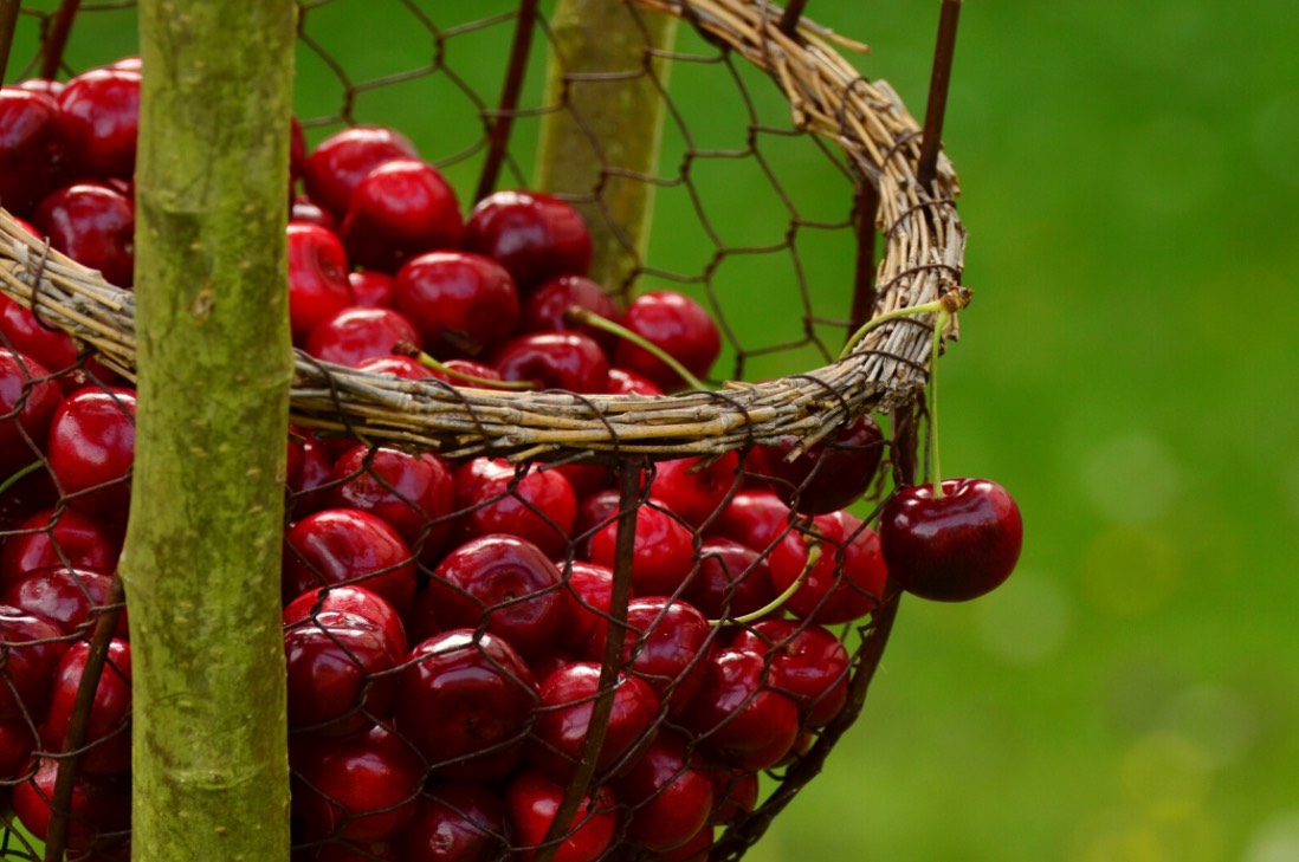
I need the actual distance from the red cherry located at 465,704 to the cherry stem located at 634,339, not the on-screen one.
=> 13.6 cm
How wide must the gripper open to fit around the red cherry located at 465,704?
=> 2.4 cm
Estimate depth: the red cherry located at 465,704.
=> 37.4 cm
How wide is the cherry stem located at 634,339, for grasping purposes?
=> 0.2 cm
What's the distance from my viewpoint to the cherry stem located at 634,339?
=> 49.2 cm
